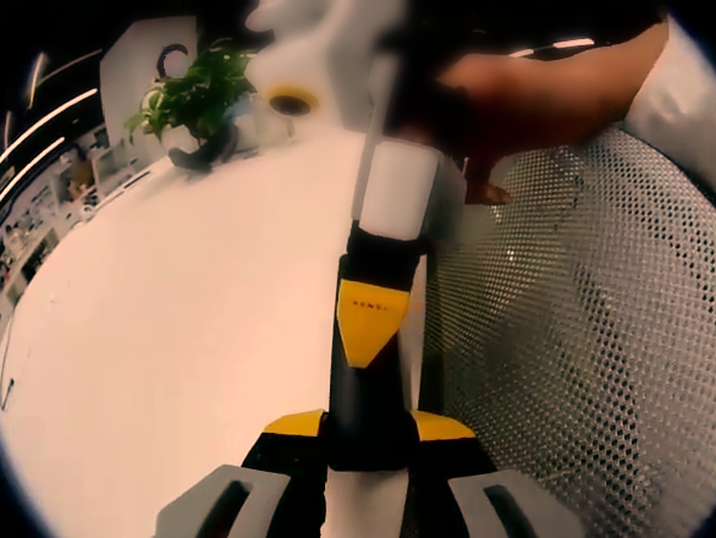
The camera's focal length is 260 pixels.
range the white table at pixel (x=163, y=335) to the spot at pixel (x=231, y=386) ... 9 cm
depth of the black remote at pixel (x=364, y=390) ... 11 cm
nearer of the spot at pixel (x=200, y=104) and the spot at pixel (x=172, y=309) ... the spot at pixel (x=172, y=309)
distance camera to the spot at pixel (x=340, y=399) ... 11 cm
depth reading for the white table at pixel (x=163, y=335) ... 16 cm
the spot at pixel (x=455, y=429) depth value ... 8 cm
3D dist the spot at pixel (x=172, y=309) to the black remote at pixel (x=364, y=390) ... 18 cm
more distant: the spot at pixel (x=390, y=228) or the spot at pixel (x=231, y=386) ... the spot at pixel (x=231, y=386)
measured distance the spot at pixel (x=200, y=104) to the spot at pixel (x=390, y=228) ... 64 cm
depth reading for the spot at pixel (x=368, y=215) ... 8 cm
